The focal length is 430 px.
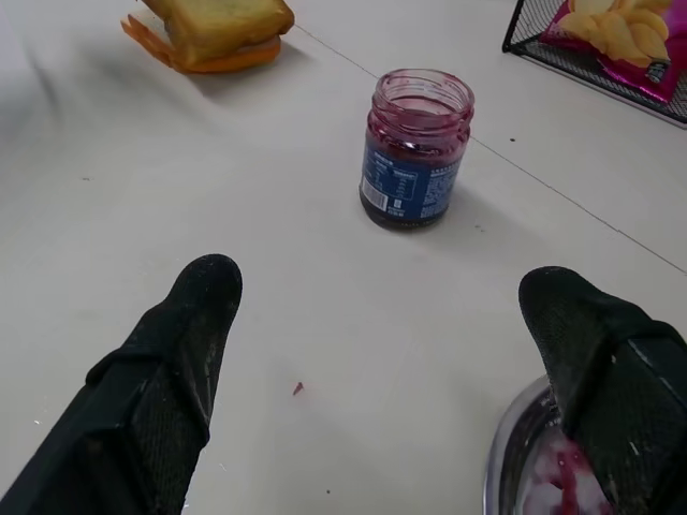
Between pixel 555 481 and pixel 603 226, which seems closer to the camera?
pixel 555 481

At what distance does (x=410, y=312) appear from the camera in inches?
8.84

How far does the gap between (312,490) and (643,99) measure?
1.407 ft

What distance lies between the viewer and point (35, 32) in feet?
1.36

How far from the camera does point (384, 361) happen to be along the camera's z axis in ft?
0.68

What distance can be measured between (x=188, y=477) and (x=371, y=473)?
0.12 m

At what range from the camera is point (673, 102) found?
37.7 centimetres

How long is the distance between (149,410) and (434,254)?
210mm

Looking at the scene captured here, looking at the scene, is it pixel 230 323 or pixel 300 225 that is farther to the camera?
pixel 300 225

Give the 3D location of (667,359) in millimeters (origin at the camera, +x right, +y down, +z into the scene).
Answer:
(50, 15, 64)

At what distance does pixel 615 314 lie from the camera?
73 millimetres

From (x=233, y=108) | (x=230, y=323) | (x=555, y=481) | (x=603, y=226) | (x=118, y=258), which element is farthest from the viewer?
(x=233, y=108)

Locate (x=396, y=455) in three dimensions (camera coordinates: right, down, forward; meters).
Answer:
(0.025, 0.083, 0.179)

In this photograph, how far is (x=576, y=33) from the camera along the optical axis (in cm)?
39.5

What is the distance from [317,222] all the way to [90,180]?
6.08 inches

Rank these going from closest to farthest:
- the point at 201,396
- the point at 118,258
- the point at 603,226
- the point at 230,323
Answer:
the point at 201,396
the point at 230,323
the point at 118,258
the point at 603,226

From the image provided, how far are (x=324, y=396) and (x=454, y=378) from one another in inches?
2.47

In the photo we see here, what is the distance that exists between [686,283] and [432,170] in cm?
17.0

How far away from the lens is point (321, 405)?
7.52 inches

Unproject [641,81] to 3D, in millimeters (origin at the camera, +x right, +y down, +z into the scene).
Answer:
(276, -163, 381)

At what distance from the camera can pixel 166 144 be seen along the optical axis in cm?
30.9

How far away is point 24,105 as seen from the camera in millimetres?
333

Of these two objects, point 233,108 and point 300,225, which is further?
point 233,108
